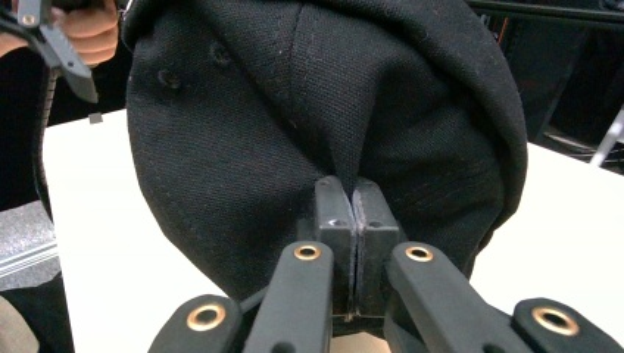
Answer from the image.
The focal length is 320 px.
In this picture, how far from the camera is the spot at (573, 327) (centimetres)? 5.1 centimetres
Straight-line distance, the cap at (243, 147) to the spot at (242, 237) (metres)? 0.034 metres
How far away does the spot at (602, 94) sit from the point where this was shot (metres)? 1.628 metres
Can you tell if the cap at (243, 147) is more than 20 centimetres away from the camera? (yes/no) no
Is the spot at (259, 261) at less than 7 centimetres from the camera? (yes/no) no
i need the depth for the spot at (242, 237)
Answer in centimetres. 12.2 centimetres
